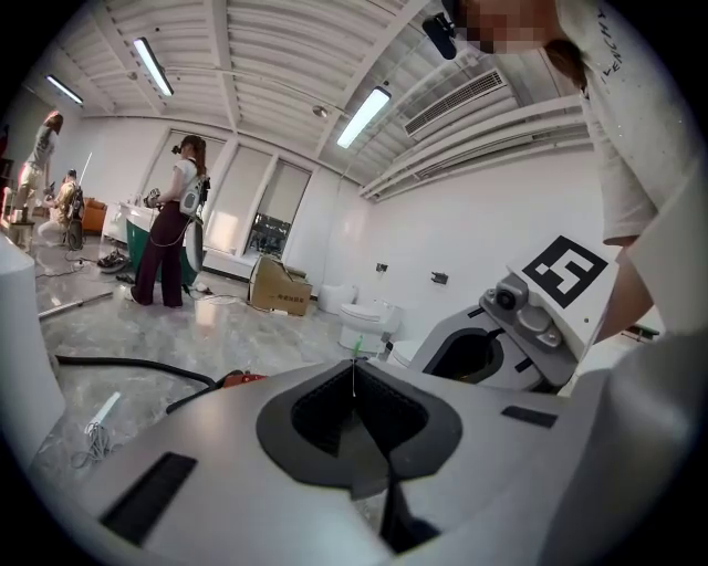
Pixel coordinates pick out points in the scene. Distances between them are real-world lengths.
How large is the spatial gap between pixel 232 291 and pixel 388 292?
2.35 m

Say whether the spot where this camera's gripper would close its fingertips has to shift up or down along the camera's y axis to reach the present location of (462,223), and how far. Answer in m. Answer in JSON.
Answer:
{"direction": "up", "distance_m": 0.698}

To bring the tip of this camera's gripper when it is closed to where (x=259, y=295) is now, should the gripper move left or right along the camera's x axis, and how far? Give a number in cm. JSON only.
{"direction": "left", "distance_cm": 119.5}

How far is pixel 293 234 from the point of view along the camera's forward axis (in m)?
3.10

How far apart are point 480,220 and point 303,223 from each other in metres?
2.90

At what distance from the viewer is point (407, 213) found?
249.5cm

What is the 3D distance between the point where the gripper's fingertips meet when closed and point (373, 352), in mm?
1967

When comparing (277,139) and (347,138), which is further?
(277,139)

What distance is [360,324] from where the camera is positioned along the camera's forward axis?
174.1 centimetres

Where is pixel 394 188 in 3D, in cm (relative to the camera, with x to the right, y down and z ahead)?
(79.9, -179.8, 296.0)

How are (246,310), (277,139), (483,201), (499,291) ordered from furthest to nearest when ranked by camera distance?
(277,139) > (246,310) > (483,201) > (499,291)

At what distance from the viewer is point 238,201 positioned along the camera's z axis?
2640 mm

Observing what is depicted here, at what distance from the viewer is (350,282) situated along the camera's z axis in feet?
11.71

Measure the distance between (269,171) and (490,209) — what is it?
358.8 centimetres

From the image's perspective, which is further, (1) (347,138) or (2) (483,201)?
(1) (347,138)

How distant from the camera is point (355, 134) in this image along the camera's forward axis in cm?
178.8

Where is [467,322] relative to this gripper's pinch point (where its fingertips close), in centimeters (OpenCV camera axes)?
(9.8, -1.5, 2.6)

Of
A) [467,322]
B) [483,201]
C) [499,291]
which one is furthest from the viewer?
[483,201]

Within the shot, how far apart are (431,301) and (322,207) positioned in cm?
270.6

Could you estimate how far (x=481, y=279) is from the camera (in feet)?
4.45

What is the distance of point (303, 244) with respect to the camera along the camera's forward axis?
10.474 ft

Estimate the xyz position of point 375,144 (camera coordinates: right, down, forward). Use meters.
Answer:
(0.359, -2.195, 2.233)

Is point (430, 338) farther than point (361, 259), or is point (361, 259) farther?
point (361, 259)

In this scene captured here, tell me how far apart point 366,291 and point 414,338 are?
1298 mm

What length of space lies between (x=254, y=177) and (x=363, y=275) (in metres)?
2.88

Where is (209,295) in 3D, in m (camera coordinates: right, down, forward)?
(-1.786, 0.185, 1.709)

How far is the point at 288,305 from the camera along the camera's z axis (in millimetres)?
2168
